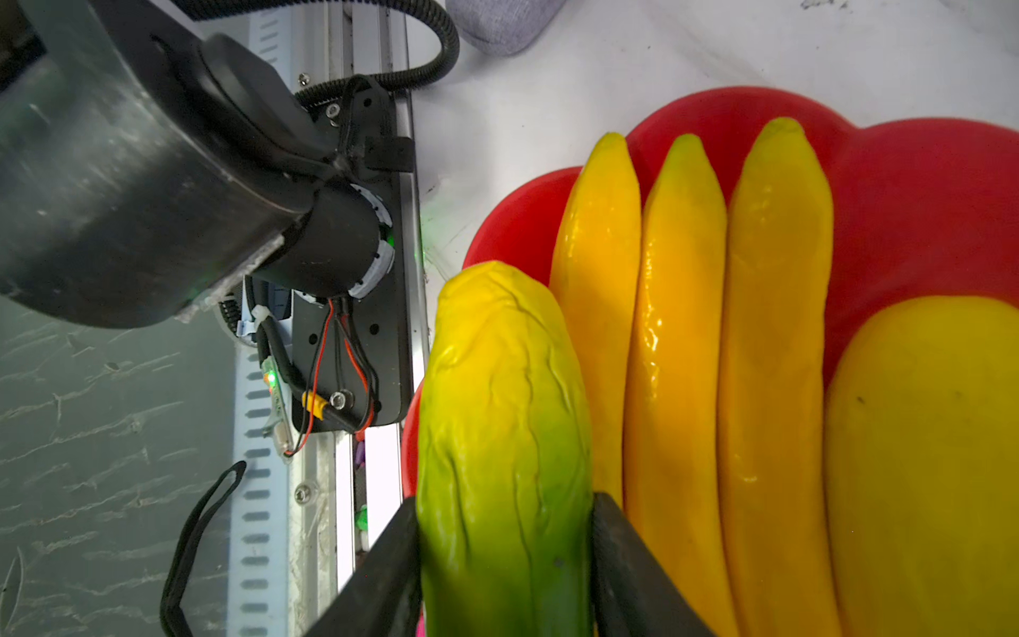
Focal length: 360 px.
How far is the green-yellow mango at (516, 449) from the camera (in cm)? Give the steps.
Real span ≈ 4.1 cm
Edges: (417, 449), (590, 449)
Span in the image = 590 - 417 = 173 px
Distance from the camera = focal length * real span / span in the image = 360 * 4.1 / 173 = 8.5 cm
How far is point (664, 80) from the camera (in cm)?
19.8
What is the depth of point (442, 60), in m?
0.19
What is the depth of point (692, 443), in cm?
12.2
